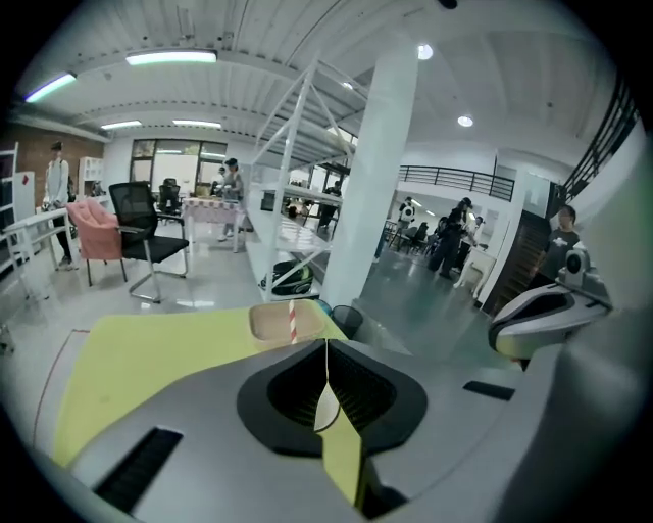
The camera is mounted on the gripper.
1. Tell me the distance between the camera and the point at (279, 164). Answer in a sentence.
It's 2.05 m away.
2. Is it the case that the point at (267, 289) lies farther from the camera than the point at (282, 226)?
No.
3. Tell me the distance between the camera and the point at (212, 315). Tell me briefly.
Looks like 0.33 m.
